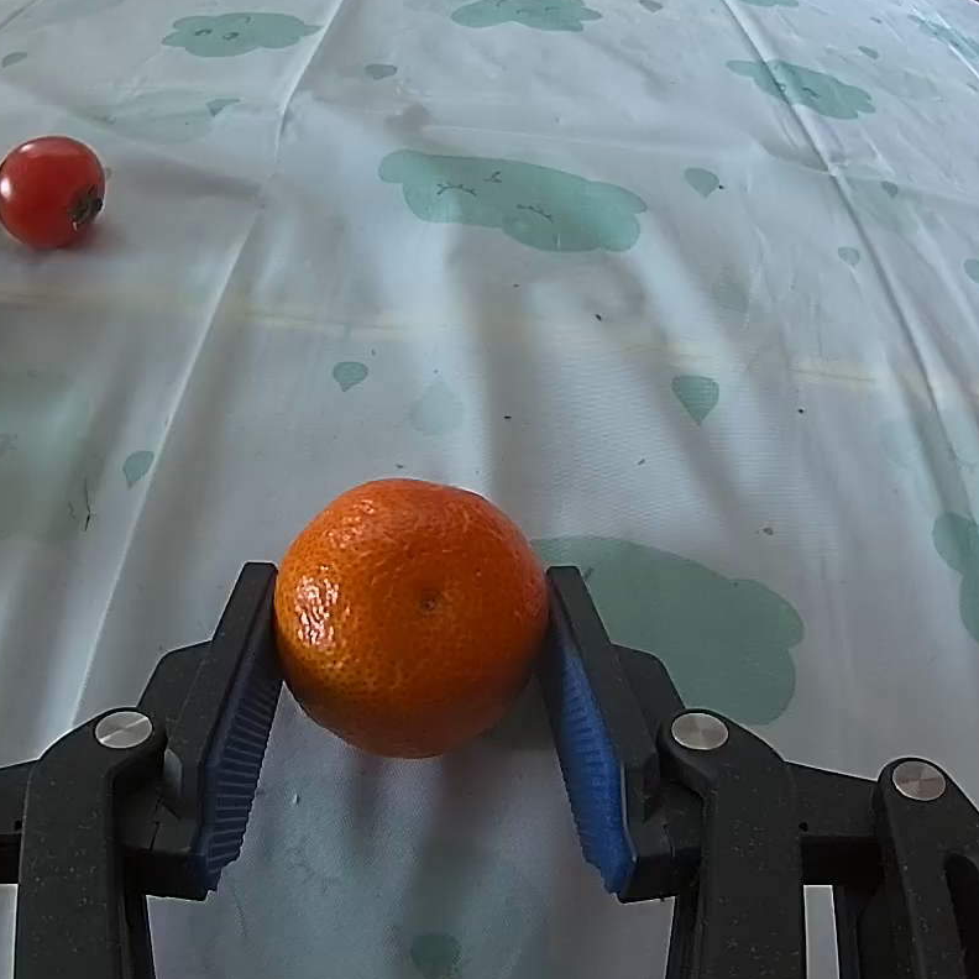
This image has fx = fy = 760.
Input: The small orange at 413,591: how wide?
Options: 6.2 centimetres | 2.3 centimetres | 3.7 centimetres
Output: 3.7 centimetres
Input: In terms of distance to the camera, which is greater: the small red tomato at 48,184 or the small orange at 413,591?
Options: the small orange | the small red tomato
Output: the small red tomato
